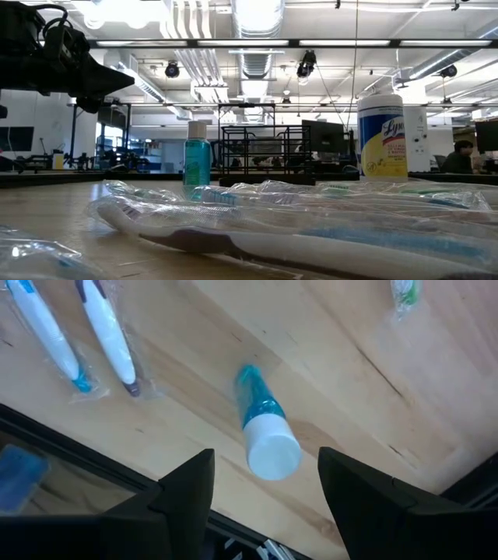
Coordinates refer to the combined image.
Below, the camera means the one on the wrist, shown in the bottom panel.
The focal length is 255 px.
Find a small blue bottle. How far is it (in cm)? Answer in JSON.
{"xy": [261, 428], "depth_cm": 10.7}
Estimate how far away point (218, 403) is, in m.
0.191
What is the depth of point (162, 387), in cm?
17.8
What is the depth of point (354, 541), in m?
0.081
